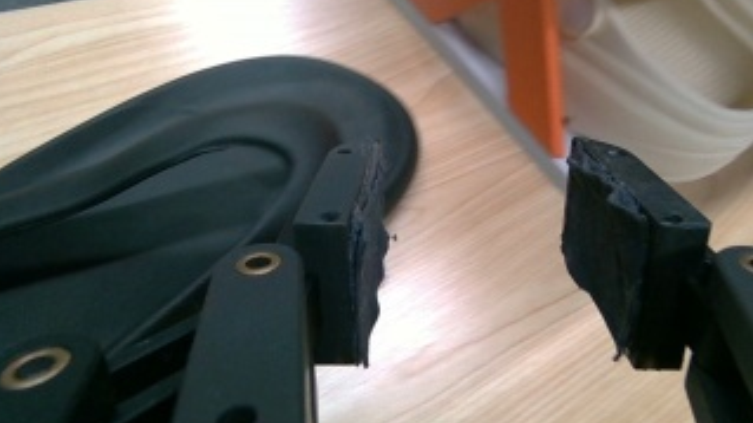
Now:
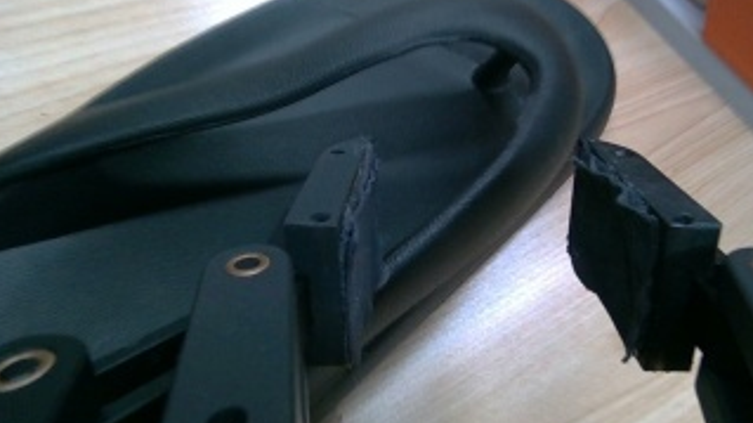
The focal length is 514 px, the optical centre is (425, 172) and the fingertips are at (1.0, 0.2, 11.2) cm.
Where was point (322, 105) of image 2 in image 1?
[145, 194]
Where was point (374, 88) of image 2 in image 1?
[190, 177]
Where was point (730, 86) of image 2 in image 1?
[532, 146]
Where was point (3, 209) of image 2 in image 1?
out of view
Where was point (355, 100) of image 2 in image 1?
[172, 188]
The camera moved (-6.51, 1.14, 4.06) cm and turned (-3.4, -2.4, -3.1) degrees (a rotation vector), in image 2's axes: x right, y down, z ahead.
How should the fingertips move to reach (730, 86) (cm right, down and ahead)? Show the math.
Match in image 1: (532, 146)
Lens distortion: small
Without the rotation = (532, 146) rotated by (3.4, 2.4, 3.1) degrees = (557, 121)
Shift in x = 557 - 730 = -173 px
Pixels from centre = 557 - 425 = 132 px
Depth = (focal length * move right - pixels from centre * move ahead) / shift = (514 * (-6.51) - 132 * 4.06) / (-173) = (-3346.14 - 535.92) / (-173) = -3882.06 / (-173) = 22.4 cm
Right of the camera ~ 13.4 cm
Down from the camera ~ -3.8 cm
Offset = (right, down, depth) - fingertips = (13.4, -3.8, 22.4) - (1.0, 0.2, 11.2) = (12.4, -4.0, 11.2) cm
If I closed now, would that point be between the fingertips? no
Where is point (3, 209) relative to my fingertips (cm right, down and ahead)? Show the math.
Match in image 1: out of view, so can't triangulate
Depth ~ 12.6 cm
Right of the camera ~ -10.5 cm
Down from the camera ~ 0.9 cm
Offset = (right, down, depth) - fingertips = (-10.5, 0.9, 12.6) - (1.0, 0.2, 11.2) = (-11.5, 0.7, 1.4) cm
If I closed now, would that point be between the fingertips? no
